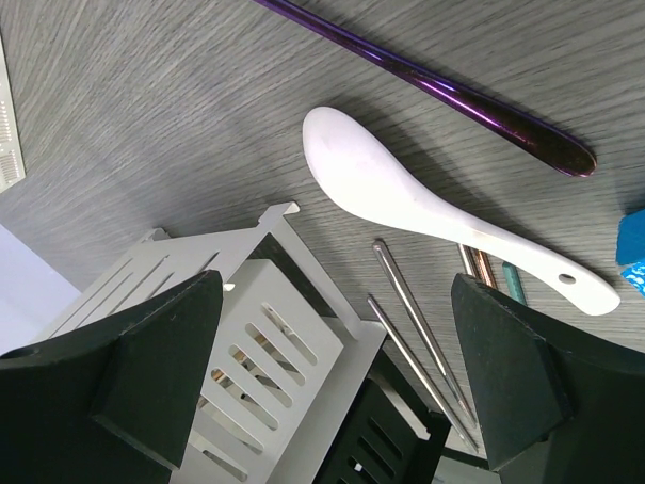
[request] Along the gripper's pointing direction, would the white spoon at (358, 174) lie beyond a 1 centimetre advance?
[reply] Yep.
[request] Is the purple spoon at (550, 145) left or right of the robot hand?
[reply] Right.
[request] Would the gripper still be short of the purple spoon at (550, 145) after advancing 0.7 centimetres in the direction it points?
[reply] Yep.
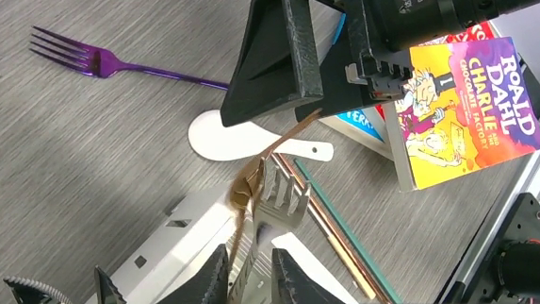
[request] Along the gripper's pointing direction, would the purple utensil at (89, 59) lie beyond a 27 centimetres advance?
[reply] Nope.
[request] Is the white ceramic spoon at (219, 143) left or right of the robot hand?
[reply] Left.
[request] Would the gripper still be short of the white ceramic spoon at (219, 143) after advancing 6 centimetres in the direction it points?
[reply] Yep.
